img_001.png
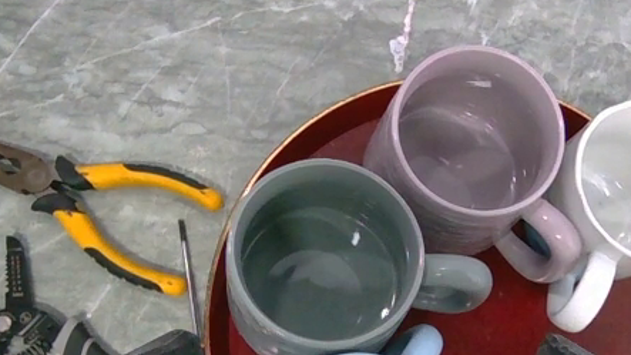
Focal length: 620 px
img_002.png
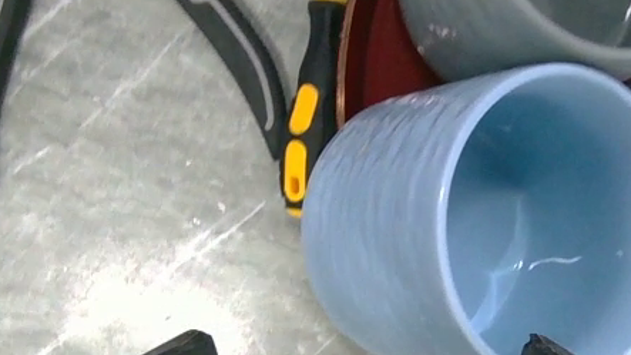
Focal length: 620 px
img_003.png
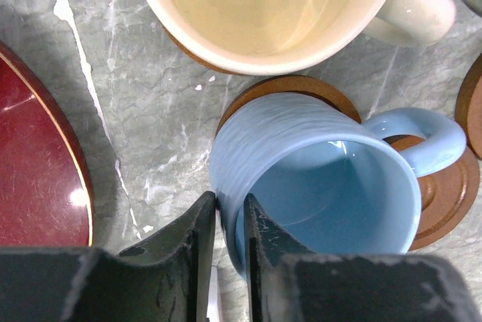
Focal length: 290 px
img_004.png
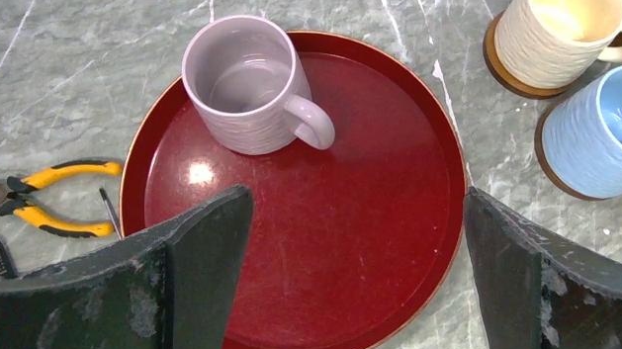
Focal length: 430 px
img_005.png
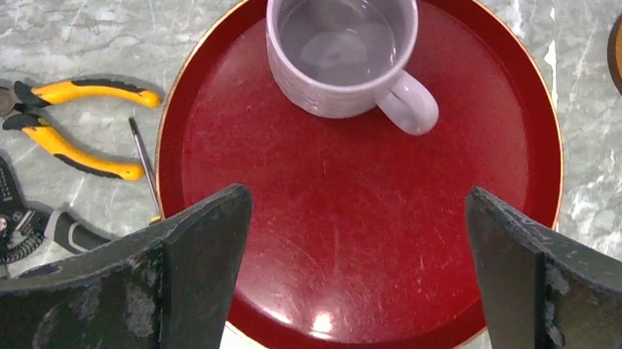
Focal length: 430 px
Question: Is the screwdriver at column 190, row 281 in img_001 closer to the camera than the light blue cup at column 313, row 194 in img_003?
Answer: No

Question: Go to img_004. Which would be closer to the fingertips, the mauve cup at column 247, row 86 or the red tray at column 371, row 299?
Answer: The red tray

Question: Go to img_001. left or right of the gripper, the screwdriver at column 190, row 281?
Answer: Left

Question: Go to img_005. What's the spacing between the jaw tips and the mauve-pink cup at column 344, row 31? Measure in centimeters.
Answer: About 21.5 cm

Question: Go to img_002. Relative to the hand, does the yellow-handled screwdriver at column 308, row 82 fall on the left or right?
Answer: Left

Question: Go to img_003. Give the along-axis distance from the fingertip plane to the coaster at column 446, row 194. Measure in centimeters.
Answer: About 4.8 cm

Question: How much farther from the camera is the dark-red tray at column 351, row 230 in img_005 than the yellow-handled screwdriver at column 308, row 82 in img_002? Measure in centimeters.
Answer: 9.9 cm

